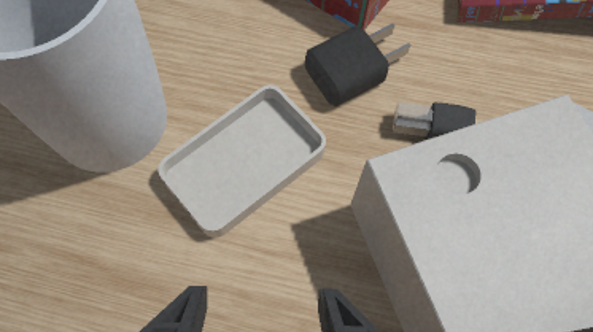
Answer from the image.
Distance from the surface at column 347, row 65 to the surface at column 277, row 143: 4.5cm
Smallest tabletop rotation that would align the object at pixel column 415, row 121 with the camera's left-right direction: 9 degrees
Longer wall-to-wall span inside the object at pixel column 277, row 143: 6.2cm
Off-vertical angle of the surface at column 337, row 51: 90 degrees
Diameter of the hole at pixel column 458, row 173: 1.5cm
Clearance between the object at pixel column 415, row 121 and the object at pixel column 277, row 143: 3.1cm
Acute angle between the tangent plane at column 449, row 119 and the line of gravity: 88 degrees
